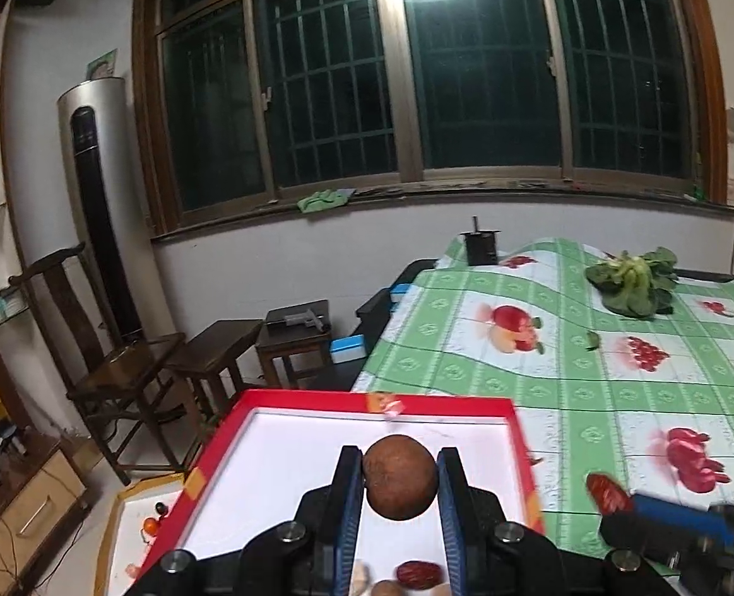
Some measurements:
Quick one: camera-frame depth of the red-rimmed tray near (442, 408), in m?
0.338 metres.
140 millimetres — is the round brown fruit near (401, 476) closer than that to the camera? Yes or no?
Yes.
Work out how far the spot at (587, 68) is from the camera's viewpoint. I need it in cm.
125.2 centimetres.
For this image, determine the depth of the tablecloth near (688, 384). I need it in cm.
32.9 centimetres.
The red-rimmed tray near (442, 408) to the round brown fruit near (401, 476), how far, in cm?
24.7 centimetres.
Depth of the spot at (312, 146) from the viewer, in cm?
173.0 centimetres.
